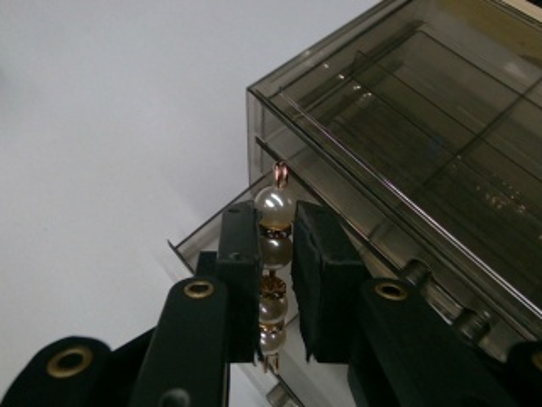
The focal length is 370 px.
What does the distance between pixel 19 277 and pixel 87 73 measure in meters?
0.178

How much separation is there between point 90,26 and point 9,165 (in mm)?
155

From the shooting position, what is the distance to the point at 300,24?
0.329 metres

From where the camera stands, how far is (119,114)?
11.21 inches

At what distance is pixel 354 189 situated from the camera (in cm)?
15.8

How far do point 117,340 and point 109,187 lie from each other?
0.350 feet

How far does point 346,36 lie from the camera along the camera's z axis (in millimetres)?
193

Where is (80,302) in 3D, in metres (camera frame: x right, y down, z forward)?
(-0.121, 0.063, 0.222)

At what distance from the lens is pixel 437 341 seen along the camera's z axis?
58mm

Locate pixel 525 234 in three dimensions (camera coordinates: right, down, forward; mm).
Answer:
(159, 20, 246)

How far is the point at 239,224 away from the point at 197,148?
0.644 ft

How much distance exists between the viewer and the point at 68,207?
0.249 metres

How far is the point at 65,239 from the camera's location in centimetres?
23.9

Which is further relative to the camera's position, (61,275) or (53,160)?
(53,160)

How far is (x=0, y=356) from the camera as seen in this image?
207 millimetres

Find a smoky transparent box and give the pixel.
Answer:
[453, 144]

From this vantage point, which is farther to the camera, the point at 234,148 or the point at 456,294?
the point at 234,148

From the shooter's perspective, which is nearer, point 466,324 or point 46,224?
point 466,324
